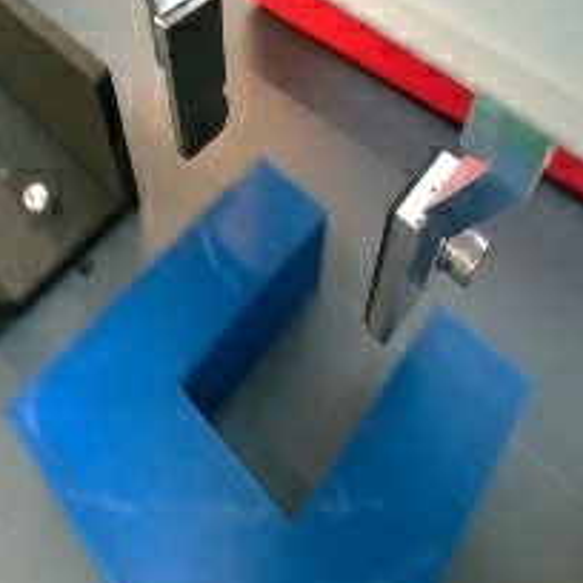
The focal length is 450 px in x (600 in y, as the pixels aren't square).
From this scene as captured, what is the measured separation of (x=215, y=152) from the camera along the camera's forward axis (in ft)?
0.661

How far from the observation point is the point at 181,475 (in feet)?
0.344

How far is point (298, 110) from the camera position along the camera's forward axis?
0.217 m

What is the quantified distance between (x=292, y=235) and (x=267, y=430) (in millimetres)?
47

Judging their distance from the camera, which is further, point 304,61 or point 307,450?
point 304,61

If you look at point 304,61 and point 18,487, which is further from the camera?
point 304,61

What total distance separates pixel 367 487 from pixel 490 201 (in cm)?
5.6

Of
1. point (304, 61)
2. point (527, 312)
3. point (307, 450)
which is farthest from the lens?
point (304, 61)

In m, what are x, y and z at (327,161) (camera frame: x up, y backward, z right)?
(0.043, -0.202, 0.016)

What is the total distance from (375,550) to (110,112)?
13.4 centimetres

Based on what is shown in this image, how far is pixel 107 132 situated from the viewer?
6.14 inches

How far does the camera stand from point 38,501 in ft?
0.422

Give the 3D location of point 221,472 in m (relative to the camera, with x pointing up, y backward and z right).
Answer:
(-0.033, -0.106, -0.017)

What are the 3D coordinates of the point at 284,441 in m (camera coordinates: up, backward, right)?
(-0.036, -0.142, -0.002)

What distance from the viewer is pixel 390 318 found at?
0.123m

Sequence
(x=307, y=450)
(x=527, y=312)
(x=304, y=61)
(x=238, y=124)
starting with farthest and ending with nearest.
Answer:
(x=304, y=61), (x=238, y=124), (x=527, y=312), (x=307, y=450)

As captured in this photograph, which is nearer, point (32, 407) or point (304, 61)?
point (32, 407)

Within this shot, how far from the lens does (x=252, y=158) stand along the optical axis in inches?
7.88

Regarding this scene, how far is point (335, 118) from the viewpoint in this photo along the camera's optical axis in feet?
0.706

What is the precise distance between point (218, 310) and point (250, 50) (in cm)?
15.0

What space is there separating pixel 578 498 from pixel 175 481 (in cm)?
12.0

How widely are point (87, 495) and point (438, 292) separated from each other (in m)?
0.130

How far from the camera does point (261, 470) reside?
0.137 metres
